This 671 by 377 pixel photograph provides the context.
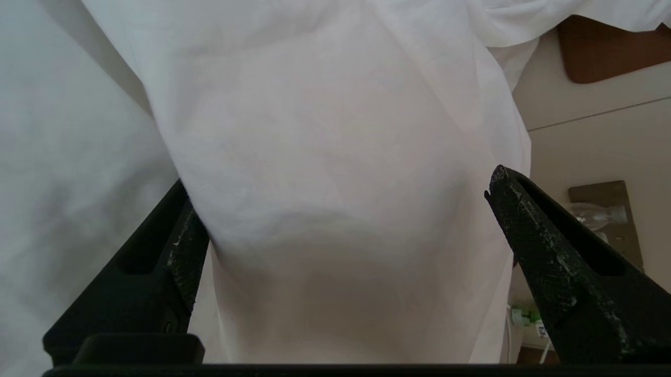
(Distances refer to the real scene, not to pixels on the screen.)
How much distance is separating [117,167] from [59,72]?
0.026m

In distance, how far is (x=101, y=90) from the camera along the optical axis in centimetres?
9.0

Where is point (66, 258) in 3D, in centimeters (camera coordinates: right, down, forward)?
(-7.4, 1.8, 9.4)

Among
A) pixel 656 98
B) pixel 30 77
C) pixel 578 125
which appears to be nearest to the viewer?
pixel 30 77

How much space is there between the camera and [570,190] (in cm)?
68.6

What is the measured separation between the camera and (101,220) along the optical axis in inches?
3.73

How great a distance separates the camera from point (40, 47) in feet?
0.272

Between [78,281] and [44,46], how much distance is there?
2.45 inches

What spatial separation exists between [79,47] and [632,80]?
2.478 feet

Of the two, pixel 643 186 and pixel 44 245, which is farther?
pixel 643 186

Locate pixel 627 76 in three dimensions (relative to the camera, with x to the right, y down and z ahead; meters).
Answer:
(0.488, -0.196, 0.570)

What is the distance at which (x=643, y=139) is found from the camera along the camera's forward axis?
59.6cm

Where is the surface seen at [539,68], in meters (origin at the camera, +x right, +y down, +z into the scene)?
(0.380, -0.233, 0.637)

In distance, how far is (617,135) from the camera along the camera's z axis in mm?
613

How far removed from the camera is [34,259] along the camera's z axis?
0.297ft

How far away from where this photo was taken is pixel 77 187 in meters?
0.091

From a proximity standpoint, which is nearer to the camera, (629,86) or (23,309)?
(23,309)

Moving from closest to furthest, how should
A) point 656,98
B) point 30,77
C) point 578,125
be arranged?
point 30,77 < point 656,98 < point 578,125

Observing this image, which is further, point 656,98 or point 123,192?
point 656,98

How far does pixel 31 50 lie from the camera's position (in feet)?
0.271

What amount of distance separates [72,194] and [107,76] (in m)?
0.033

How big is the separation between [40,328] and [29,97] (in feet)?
0.203

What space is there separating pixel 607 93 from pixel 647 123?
81mm
